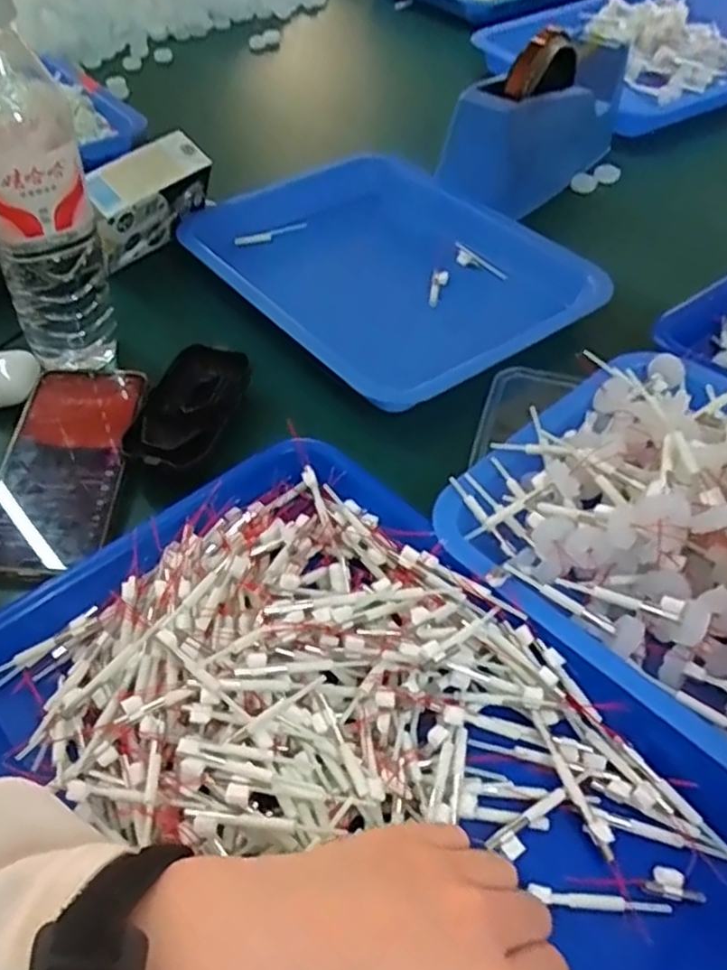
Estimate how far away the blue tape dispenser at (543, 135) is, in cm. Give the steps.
Opposite edges: (564, 31), (505, 215)
Physical size ≈ 16.5 cm
Size in pixels = √((564 − 505)² + (215 − 31)²) = 193 px
Focal length ≈ 720 px
Depth = focal length × physical size ÷ size in pixels = 720 × 16.5 ÷ 193 = 61.6 cm
